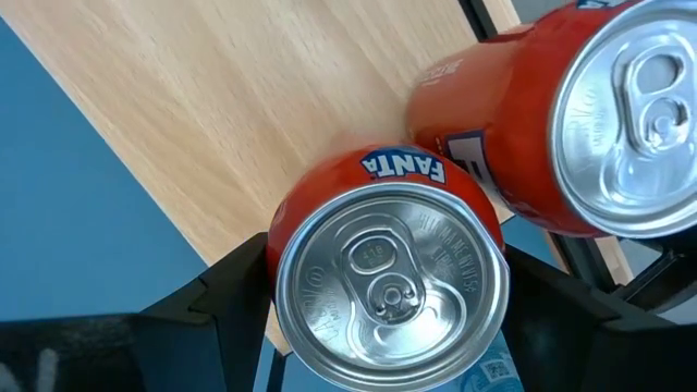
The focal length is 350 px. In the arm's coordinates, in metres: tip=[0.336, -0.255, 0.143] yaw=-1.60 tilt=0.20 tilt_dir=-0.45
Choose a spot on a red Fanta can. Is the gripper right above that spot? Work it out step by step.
Red Fanta can: pixel (391, 289)
Where the gripper would land: (386, 256)
Offset right in the image: about -0.003 m
Offset up in the image: about 0.002 m
Image right, in the arm's axes = (cos(yaw), sin(yaw)) = (cos(-1.60), sin(-1.60)) = (-0.029, -1.000)
Image up, in the arm's axes = (-sin(yaw), cos(yaw)) = (1.000, -0.029)
Move = offset right * image right + offset up * image up = -0.003 * (-0.029, -1.000) + 0.002 * (1.000, -0.029) = (0.002, 0.003) m
Target = tip + move = (0.336, -0.255) + (0.002, 0.003) = (0.338, -0.252) m
Distance to move = sqrt(0.002^2 + 0.003^2) = 0.004 m
Lined up (within 0.02 m)? 0.004 < 0.02, so yes
